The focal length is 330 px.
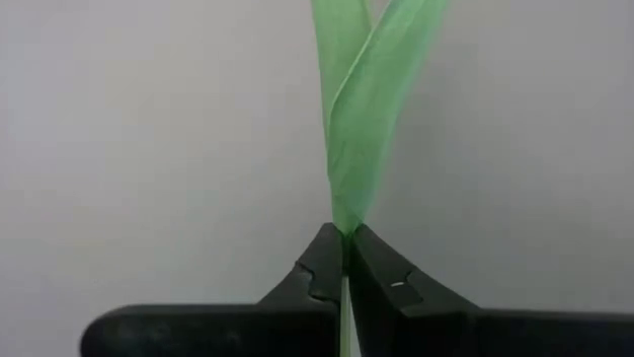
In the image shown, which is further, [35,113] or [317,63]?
[35,113]

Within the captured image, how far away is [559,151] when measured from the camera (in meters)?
0.116

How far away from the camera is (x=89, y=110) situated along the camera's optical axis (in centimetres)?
19.5

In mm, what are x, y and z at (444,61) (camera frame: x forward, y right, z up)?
(128, 50, 46)

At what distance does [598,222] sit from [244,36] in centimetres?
16.4

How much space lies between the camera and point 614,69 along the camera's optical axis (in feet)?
0.359

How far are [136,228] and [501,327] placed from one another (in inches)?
7.72

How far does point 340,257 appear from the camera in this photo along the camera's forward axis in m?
0.079

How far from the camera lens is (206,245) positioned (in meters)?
0.171

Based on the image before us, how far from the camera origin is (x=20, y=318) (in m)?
0.223

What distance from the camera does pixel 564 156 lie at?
0.116 metres

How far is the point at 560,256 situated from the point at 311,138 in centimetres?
10.7

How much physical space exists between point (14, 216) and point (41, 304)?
6.2cm

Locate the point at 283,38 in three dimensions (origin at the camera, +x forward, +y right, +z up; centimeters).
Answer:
(15.1, -1.6, 6.5)

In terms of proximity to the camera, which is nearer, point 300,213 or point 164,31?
point 300,213

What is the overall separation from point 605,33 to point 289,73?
11.8 cm

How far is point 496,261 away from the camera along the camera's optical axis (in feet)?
0.409

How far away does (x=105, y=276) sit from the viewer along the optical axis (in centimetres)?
19.7

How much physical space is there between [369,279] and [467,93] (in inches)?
3.49

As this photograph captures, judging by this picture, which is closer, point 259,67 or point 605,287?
point 605,287

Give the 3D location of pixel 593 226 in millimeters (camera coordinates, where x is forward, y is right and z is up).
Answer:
(114, 97, -17)

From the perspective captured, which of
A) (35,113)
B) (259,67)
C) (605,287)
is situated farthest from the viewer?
(35,113)

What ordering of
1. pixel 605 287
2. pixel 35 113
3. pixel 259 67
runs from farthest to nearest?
pixel 35 113
pixel 259 67
pixel 605 287
